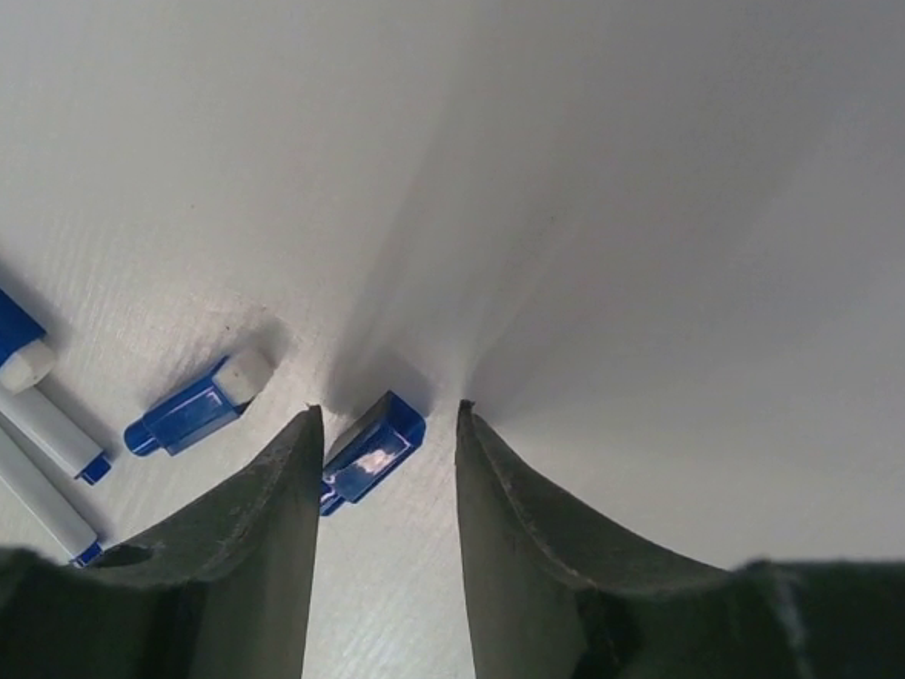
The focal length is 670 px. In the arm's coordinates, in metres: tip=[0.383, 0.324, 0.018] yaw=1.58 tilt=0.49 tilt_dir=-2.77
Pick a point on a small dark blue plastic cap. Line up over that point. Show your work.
Small dark blue plastic cap: at (99, 467)
Where the gripper would land: (389, 421)
Error right in the picture ≈ -0.076 m
Error up in the picture ≈ -0.022 m
Picture right, in the arm's axes = (cos(yaw), sin(yaw)) = (cos(1.58), sin(1.58)) = (-0.009, 1.000)
Picture up, in the arm's axes = (-sin(yaw), cos(yaw)) = (-1.000, -0.009)
Move = error right · picture right + error up · picture up = -0.076 · (-0.009, 1.000) + (-0.022) · (-1.000, -0.009) = (0.023, -0.076) m
New position = tip + move = (0.383, 0.324) + (0.023, -0.076) = (0.406, 0.248) m
Distance to move = √(0.023² + (-0.076)²) = 0.079 m
Lined up already (within 0.02 m)? 0.079 ≥ 0.02, so no
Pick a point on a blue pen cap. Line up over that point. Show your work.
Blue pen cap: at (206, 403)
Where the gripper would land: (389, 421)
Error right in the picture ≈ -0.041 m
Error up in the picture ≈ 0.003 m
Picture right, in the arm's axes = (cos(yaw), sin(yaw)) = (cos(1.58), sin(1.58)) = (-0.009, 1.000)
Picture up, in the arm's axes = (-sin(yaw), cos(yaw)) = (-1.000, -0.009)
Move = error right · picture right + error up · picture up = -0.041 · (-0.009, 1.000) + 0.003 · (-1.000, -0.009) = (-0.003, -0.041) m
New position = tip + move = (0.383, 0.324) + (-0.003, -0.041) = (0.380, 0.283) m
Distance to move = √((-0.003)² + (-0.041)²) = 0.041 m
Lined up already (within 0.02 m)? 0.041 ≥ 0.02, so no
